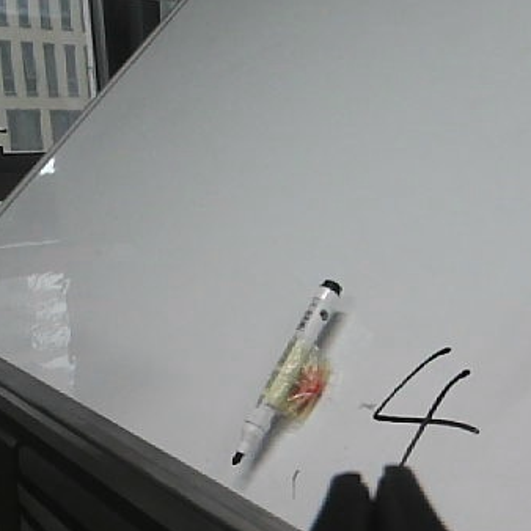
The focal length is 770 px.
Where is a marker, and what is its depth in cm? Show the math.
Location: (272, 399)
Endpoints: (239, 462), (337, 282)
Apparent span = sqrt((337 - 239)^2 + (462 - 282)^2) = 205 px
Real span ≈ 12.8 cm
Distance from the camera = focal length * real span / apparent span = 770 * 12.8 / 205 = 48.1 cm
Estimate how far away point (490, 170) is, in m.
0.508
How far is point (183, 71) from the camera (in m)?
0.867
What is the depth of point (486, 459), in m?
0.388
